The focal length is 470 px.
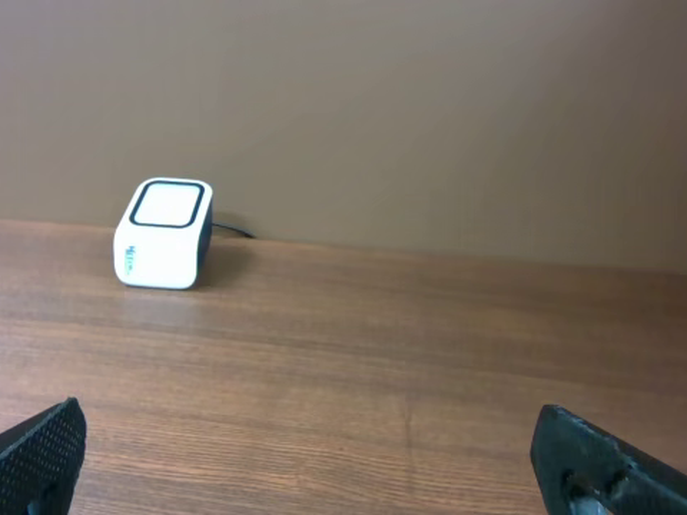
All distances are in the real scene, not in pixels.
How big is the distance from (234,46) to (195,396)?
1.309ft

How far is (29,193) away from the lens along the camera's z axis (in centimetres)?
60.8

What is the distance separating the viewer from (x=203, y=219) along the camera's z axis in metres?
0.502

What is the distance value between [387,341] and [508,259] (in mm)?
285

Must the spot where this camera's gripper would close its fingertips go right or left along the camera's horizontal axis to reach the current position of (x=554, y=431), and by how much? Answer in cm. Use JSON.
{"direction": "right", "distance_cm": 4.7}

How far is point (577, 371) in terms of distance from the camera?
0.440 metres

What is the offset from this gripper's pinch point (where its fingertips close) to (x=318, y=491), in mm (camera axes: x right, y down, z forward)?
(-9, 113, 197)

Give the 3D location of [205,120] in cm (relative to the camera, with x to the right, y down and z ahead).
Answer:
(-17.4, -17.2, 57.0)

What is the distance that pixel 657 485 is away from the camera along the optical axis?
66mm

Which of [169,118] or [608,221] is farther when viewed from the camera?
[608,221]

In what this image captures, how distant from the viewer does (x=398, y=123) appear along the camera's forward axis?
0.576m

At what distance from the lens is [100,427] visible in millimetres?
315

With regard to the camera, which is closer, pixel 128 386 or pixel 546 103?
pixel 128 386

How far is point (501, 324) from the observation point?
49.8 cm

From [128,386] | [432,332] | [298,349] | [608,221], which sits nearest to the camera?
[128,386]

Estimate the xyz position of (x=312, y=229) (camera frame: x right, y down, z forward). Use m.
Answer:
(-0.043, -0.038, 0.637)

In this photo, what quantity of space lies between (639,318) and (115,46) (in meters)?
0.682

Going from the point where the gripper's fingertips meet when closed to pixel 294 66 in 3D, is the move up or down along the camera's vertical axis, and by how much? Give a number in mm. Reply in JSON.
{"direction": "up", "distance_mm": 260}

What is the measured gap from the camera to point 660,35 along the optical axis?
53.8cm

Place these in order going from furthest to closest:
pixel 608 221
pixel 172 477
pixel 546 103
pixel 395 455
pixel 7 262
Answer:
1. pixel 608 221
2. pixel 546 103
3. pixel 7 262
4. pixel 395 455
5. pixel 172 477

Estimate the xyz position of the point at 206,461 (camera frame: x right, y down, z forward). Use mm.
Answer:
(-91, 135, 301)

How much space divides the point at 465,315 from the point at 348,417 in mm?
210

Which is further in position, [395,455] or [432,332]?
[432,332]

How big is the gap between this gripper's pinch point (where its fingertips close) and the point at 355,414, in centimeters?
27.6

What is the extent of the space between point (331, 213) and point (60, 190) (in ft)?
1.223

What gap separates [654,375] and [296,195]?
432 mm

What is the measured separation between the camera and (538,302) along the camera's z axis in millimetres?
550
